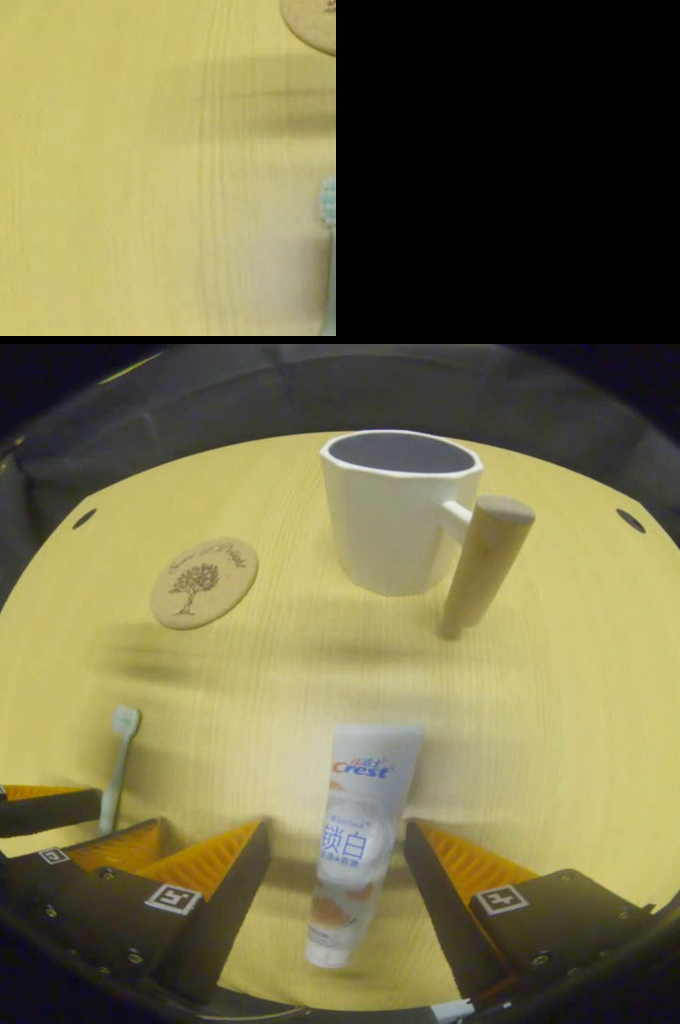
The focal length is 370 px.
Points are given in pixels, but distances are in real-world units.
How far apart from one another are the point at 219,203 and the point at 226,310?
51 mm

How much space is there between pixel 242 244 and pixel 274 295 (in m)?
0.027

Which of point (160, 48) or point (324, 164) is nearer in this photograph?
point (324, 164)

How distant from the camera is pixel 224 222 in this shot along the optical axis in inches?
5.91

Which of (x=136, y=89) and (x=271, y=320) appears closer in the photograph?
(x=271, y=320)

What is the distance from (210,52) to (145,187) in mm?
79

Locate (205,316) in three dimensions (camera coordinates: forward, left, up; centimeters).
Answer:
(14.3, -1.1, -7.0)

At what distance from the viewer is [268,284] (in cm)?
13.5

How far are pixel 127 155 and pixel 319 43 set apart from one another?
106 mm

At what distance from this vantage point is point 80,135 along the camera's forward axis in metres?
0.196

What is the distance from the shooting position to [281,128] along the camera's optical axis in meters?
0.148

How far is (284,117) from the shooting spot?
0.149 m

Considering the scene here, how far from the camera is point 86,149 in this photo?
0.192 metres

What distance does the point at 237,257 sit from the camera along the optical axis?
144 mm

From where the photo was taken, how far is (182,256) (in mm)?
155

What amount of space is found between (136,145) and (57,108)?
6.8 cm

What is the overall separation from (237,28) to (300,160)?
0.283 feet

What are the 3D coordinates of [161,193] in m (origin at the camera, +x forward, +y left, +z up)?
(0.166, 0.003, -0.013)

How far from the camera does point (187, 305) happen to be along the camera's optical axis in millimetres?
148

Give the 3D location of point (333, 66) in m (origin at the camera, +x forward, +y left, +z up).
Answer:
(0.145, -0.069, 0.053)
